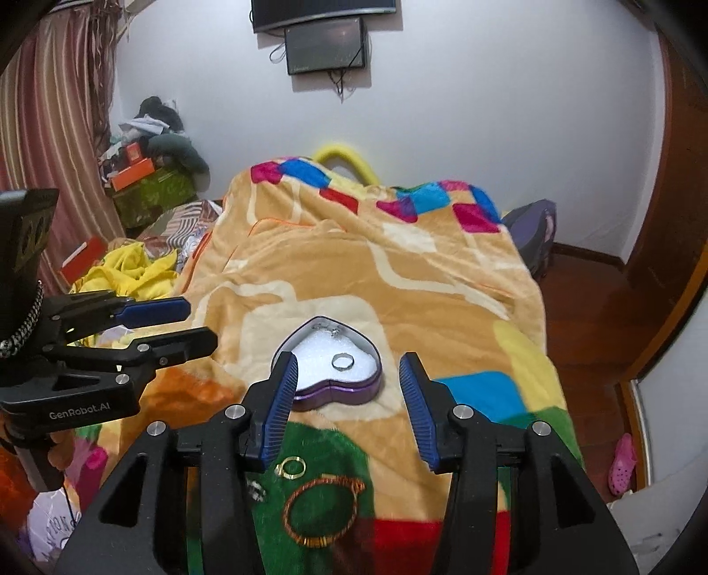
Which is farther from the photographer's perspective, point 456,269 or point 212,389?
point 456,269

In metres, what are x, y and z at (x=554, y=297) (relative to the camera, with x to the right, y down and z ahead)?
(1.091, 0.022, 1.123)

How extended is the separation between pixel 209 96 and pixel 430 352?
1.82 metres

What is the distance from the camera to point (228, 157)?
1481 millimetres

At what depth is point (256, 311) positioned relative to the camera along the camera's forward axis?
0.34 m

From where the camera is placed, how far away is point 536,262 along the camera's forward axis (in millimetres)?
1121

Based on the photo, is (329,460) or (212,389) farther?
(212,389)

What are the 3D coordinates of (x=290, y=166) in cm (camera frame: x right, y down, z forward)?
(-15.5, -35.4, 70.0)

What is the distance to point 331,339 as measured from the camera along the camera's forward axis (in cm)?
28.1

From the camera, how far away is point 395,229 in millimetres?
627

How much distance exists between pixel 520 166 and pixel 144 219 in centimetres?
222.6

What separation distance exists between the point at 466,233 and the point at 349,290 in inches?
16.07

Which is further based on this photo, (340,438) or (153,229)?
(153,229)

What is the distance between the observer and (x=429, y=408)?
0.08 metres

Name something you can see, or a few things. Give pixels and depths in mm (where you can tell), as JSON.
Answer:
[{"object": "silver ring", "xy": [342, 362]}, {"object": "purple heart-shaped tin", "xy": [310, 397], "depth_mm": 223}]

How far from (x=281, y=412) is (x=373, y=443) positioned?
145mm

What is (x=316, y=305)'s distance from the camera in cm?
33.9

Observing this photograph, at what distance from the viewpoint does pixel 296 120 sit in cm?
126.6
